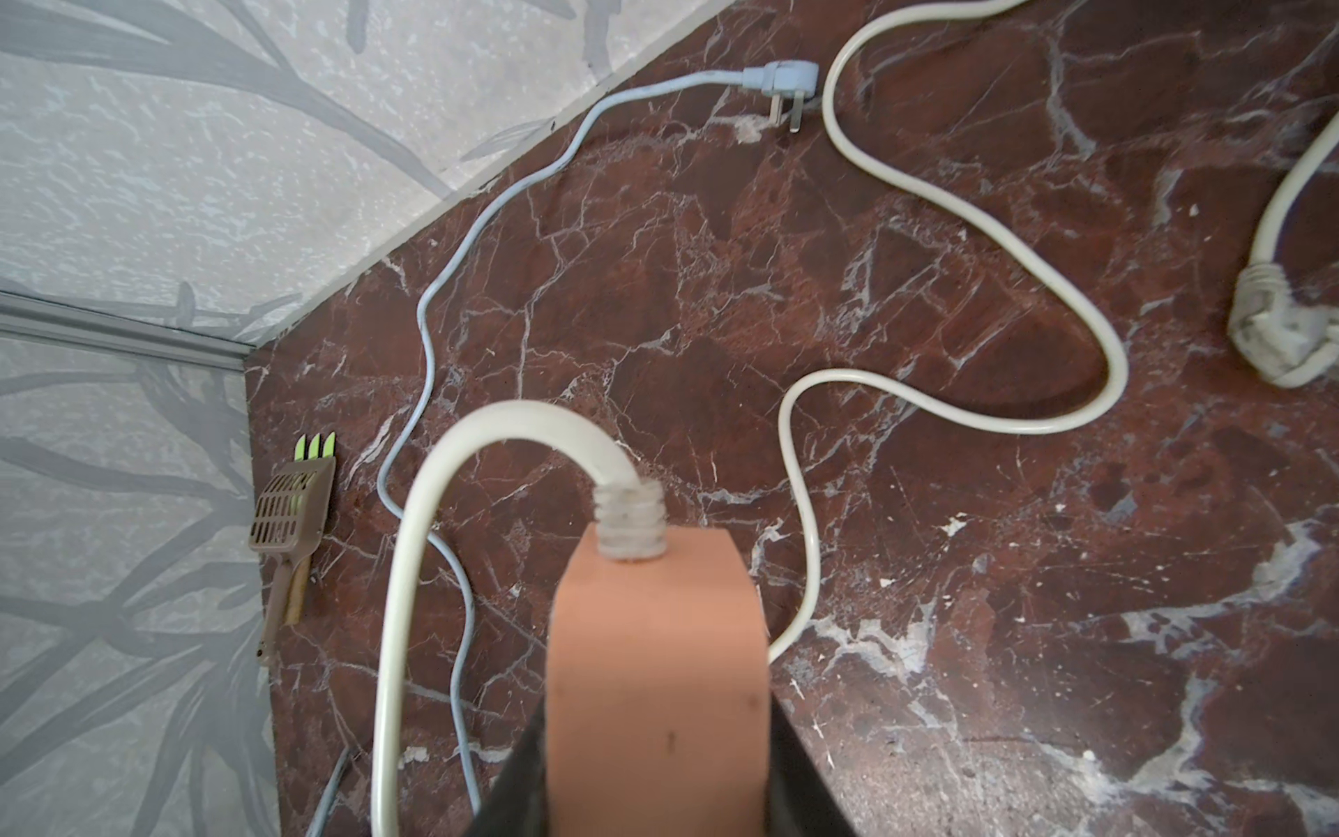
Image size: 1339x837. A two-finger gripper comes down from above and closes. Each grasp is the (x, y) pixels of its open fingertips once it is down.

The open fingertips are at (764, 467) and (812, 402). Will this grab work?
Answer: No

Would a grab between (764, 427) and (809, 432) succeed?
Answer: Yes

